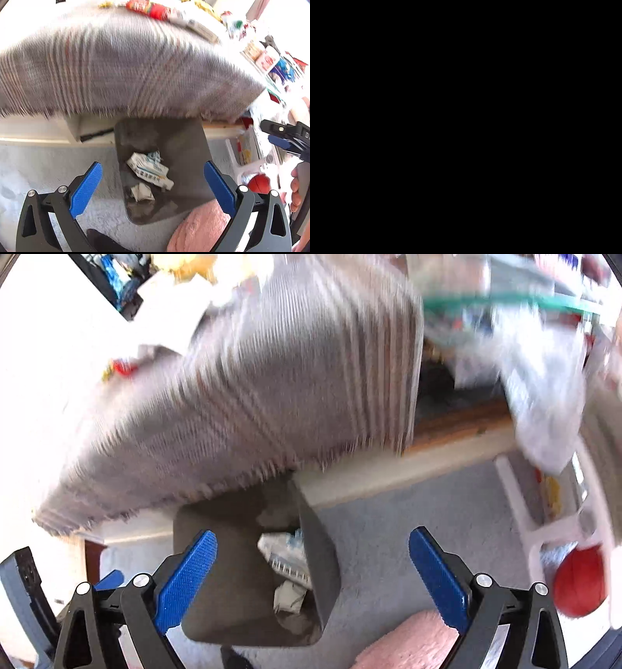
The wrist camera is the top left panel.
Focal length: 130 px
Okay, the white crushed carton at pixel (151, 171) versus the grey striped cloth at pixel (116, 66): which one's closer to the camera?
Going with the grey striped cloth.
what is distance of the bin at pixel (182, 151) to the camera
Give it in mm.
338 millimeters, roughly.
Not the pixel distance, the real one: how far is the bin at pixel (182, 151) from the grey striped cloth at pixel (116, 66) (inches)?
It comes to 10.8 inches.
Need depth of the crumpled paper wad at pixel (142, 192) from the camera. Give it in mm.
Close to 347 millimeters.
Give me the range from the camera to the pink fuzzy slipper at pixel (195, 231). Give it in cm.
The camera is 26.1 centimeters from the pink fuzzy slipper at pixel (195, 231).
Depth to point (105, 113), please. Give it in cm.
About 20.9 centimeters.
